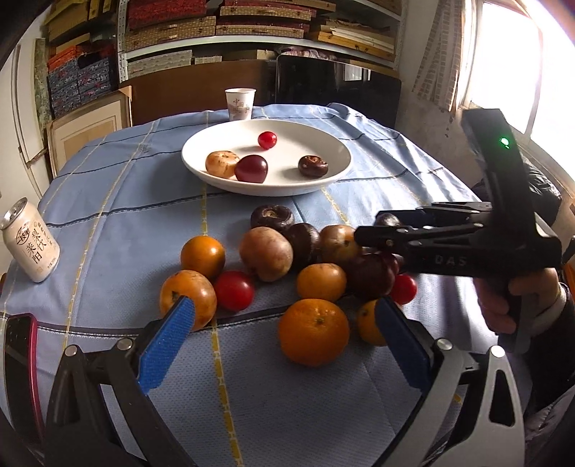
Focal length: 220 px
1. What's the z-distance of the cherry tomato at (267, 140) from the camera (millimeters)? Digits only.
338
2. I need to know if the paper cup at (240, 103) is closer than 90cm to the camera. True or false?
true
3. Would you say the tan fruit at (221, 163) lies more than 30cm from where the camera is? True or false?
false
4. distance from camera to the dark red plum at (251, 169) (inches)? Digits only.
9.6
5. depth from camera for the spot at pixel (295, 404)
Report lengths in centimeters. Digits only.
11.4
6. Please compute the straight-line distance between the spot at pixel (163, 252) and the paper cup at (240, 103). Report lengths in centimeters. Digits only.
39.9
